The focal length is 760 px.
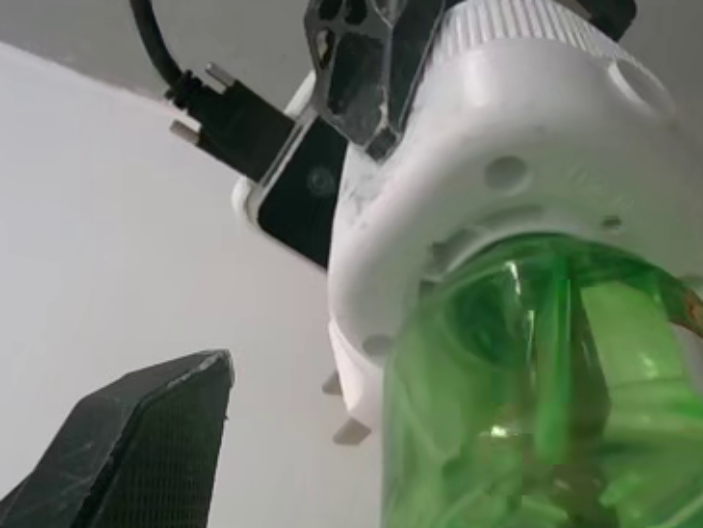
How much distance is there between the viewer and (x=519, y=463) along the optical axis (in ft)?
0.26

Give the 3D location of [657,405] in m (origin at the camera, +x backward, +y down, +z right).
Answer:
(-0.079, 0.015, 0.033)

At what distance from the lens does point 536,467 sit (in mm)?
80

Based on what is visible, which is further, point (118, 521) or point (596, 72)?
point (596, 72)

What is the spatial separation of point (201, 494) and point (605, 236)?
2.37 inches

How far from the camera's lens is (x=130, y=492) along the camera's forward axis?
7.0 centimetres

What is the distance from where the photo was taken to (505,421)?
0.08m

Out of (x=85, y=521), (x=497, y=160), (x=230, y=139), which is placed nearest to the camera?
(x=85, y=521)

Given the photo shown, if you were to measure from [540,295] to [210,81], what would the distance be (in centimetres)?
12.2

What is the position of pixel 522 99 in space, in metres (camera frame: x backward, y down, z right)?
(-0.093, -0.020, 0.021)

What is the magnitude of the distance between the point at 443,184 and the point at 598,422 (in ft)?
0.12

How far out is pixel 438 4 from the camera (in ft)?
0.42

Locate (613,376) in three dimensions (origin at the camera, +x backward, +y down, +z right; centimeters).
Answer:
(-8.2, 1.2, 2.9)

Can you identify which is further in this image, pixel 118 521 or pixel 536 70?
pixel 536 70

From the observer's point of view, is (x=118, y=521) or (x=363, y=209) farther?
(x=363, y=209)

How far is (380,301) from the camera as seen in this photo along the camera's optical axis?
108mm

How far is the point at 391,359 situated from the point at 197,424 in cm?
2.9

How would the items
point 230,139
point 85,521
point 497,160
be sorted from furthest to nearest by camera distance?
point 230,139 > point 497,160 > point 85,521

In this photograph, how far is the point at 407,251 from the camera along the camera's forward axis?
10.2 centimetres

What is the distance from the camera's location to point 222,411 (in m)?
0.09

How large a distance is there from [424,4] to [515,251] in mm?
53

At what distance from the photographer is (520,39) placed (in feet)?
0.34
